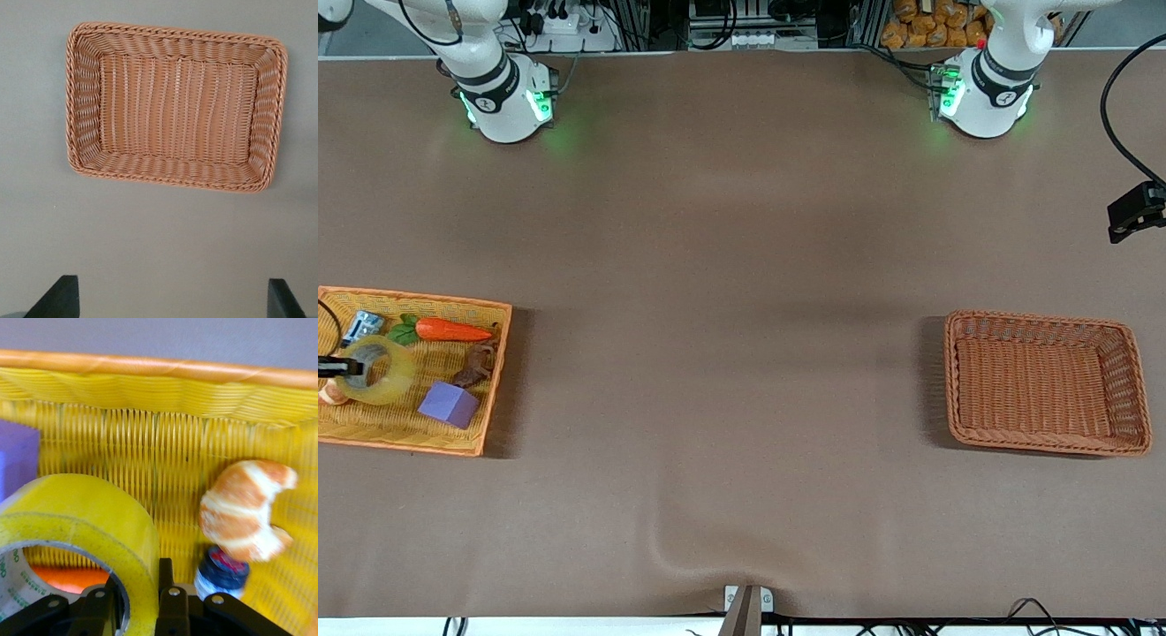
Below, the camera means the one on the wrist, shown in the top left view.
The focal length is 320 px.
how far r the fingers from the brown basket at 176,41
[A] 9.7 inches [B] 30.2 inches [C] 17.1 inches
C
